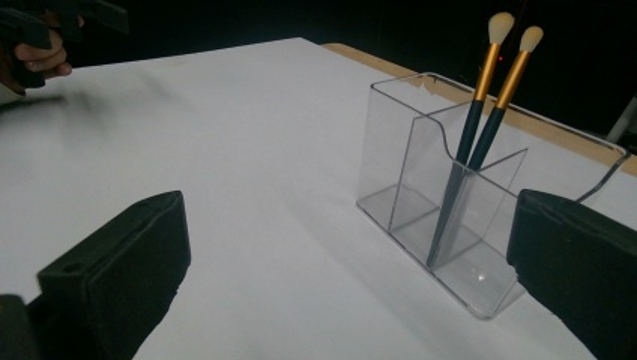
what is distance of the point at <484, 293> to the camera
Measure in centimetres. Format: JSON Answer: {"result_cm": 18.3}
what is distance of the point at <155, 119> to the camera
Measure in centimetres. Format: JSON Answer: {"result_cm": 37.9}
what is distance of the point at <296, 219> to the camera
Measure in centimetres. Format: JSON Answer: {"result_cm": 25.4}
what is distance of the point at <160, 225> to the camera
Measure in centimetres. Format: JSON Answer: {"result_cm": 7.2}
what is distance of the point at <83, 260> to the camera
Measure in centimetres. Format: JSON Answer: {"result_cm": 5.6}
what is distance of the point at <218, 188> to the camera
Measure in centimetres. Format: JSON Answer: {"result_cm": 28.1}
